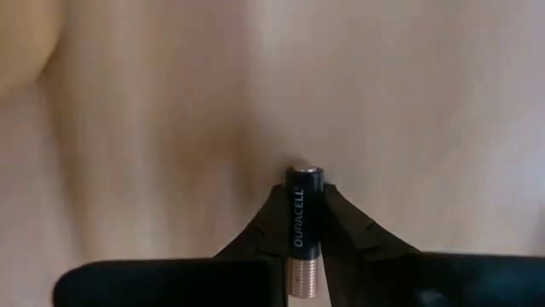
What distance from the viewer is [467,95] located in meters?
0.094

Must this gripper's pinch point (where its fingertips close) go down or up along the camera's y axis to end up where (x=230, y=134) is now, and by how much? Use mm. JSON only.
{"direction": "up", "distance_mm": 26}

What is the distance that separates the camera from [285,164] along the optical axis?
4.11 inches

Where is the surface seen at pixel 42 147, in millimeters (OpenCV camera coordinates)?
(-94, -3, 109)

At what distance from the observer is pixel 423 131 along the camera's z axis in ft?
0.321

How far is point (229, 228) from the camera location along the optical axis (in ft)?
0.369

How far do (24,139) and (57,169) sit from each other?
0.017 metres

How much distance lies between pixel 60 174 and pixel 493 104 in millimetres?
165

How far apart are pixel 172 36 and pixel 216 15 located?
0.017 metres

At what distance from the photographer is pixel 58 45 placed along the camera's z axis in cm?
9.9

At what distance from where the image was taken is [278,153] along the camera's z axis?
0.103m

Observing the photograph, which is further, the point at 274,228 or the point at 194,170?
the point at 194,170

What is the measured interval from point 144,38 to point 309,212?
0.275 ft

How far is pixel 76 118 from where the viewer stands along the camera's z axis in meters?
0.105

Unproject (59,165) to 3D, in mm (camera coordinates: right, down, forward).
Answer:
(-88, 4, 111)

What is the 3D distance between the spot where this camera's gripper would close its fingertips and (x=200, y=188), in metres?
0.041

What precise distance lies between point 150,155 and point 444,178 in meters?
0.111

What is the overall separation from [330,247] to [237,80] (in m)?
0.063

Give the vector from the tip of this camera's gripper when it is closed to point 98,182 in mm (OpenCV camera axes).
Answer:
(-83, -8, 2)

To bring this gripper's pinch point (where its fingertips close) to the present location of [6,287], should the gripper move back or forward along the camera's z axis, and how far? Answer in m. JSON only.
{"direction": "forward", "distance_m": 0.018}

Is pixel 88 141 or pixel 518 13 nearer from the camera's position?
pixel 518 13

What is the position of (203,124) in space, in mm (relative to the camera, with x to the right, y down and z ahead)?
(-27, -12, 103)

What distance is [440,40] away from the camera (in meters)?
0.090

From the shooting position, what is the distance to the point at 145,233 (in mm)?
116
